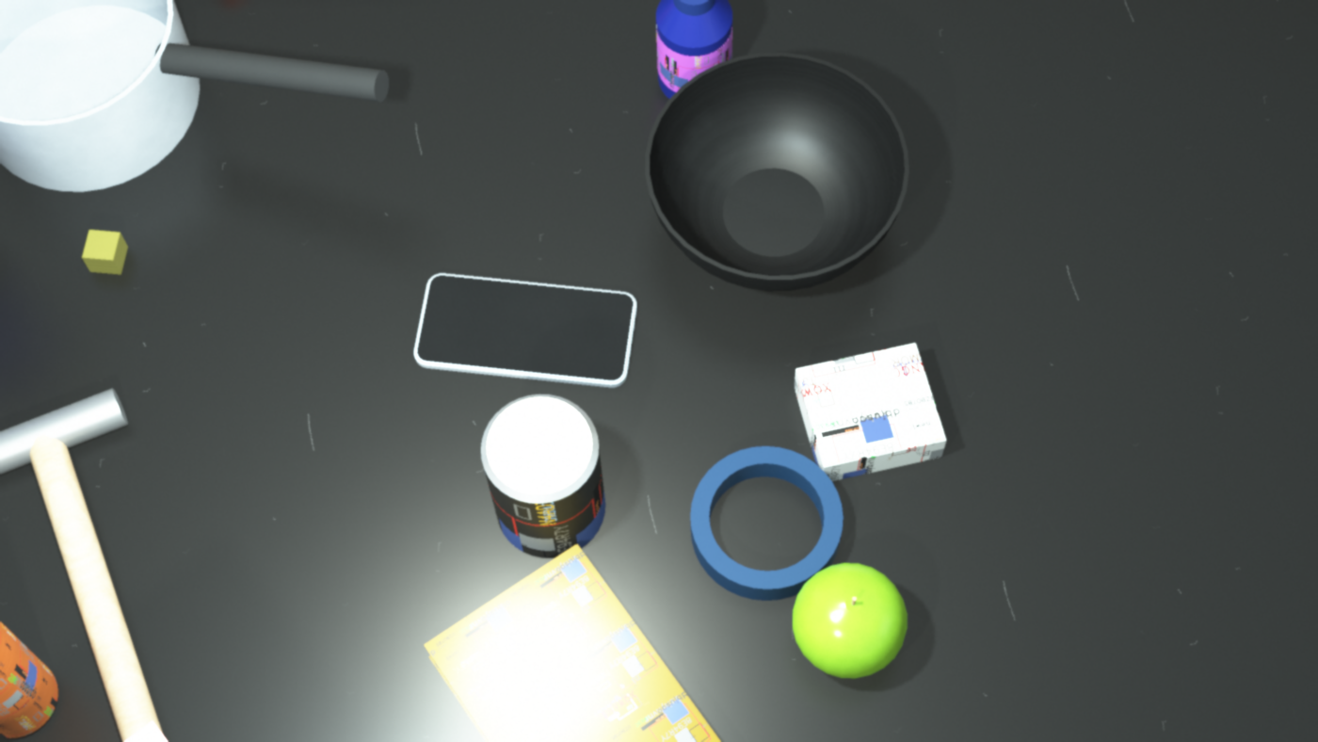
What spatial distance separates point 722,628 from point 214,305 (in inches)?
17.00

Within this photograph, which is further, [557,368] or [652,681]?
[557,368]

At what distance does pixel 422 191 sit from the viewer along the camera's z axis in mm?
1455

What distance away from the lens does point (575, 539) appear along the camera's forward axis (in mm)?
1309

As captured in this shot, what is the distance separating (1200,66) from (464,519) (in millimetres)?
644

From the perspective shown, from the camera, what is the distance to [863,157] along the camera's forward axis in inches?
56.25

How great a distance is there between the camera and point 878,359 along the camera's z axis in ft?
4.451

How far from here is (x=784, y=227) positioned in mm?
1432

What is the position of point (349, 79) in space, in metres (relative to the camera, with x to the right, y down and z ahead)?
(-0.210, -0.198, 1.353)

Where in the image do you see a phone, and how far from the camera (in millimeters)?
(526, 330), 1396 millimeters

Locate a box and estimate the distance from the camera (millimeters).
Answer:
(869, 412), 1340 millimeters

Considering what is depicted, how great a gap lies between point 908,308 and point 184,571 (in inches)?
20.85

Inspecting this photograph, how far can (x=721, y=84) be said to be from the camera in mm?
1426

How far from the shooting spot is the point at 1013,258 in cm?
142.2

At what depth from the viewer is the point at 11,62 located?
1.505 metres

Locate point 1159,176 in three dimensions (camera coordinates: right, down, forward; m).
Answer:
(0.364, -0.141, 1.449)

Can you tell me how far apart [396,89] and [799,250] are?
32.9 cm

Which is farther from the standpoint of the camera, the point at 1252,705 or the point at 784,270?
the point at 784,270

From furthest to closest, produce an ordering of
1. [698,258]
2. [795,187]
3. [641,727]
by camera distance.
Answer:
[795,187] → [698,258] → [641,727]
